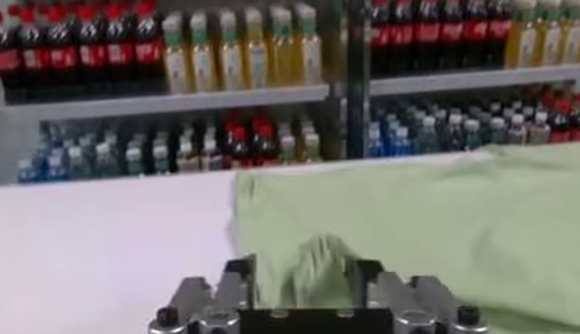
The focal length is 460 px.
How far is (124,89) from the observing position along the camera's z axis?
118.4 cm

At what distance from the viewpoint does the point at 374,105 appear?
59.61 inches

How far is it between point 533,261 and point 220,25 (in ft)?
3.249

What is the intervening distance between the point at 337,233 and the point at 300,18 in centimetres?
90.0

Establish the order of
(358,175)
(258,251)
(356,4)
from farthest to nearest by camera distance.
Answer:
(356,4), (358,175), (258,251)

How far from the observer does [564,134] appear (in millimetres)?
1387

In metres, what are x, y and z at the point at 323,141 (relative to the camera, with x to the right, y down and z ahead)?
(0.100, -0.077, 1.358)

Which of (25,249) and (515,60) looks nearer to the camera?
(25,249)

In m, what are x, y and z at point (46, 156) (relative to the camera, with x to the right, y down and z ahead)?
(-0.681, -0.029, 1.243)

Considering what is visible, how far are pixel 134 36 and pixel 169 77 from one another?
5.26 inches

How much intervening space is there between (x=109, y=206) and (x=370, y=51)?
944mm

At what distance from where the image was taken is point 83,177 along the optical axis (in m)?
1.233

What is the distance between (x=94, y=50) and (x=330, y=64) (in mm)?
605

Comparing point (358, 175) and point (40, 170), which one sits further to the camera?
point (40, 170)

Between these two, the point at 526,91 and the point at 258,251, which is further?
the point at 526,91

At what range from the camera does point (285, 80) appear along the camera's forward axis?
1.241 meters

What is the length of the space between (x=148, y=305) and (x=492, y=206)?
33.9cm

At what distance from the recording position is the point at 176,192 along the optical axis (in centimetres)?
50.3

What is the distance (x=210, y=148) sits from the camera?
49.92 inches

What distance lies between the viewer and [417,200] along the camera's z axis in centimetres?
47.6

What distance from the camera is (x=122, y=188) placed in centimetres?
51.6

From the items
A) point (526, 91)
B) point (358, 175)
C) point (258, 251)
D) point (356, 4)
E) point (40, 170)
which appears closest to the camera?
point (258, 251)

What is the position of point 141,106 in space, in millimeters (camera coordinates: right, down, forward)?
(-389, -157, 1172)
